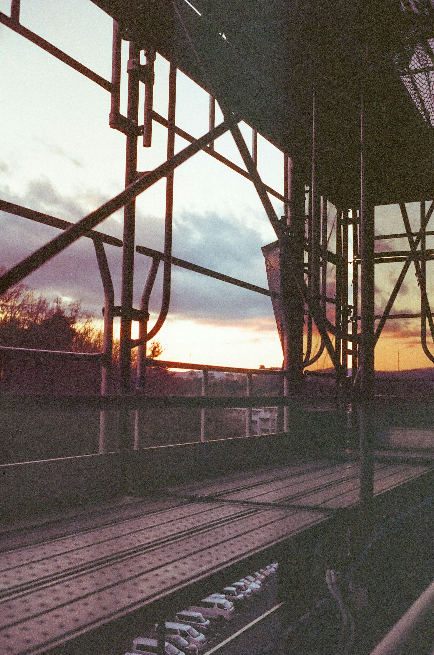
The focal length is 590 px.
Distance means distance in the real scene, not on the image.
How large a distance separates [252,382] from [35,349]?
2737 mm

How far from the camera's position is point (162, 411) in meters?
1.93

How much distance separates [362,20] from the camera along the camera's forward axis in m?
3.06

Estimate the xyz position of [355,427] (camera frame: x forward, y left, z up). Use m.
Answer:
(7.19, -1.68, -1.22)

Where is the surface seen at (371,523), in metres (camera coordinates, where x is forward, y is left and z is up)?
(3.05, -0.80, -1.01)

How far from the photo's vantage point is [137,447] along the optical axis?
11.8 feet

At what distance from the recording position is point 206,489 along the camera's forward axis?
361cm

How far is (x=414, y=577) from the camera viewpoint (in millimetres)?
3104

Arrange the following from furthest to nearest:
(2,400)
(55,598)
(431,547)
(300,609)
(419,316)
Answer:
1. (419,316)
2. (431,547)
3. (300,609)
4. (55,598)
5. (2,400)

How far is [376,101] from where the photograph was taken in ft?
12.6

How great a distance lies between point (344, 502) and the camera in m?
3.25

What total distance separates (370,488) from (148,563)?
59.5 inches

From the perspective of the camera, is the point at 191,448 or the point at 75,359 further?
the point at 191,448

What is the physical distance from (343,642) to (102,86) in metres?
3.01

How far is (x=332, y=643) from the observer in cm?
216

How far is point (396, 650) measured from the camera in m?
0.66

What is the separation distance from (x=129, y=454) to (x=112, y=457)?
119 mm

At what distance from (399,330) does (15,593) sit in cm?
678

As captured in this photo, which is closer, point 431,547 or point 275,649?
point 275,649

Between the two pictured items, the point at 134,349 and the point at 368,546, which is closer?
the point at 368,546

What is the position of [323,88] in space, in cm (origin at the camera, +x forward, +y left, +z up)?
(370, -67, 149)

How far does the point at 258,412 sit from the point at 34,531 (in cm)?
422

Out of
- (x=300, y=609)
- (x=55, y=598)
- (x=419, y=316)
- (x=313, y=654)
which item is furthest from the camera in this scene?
(x=419, y=316)
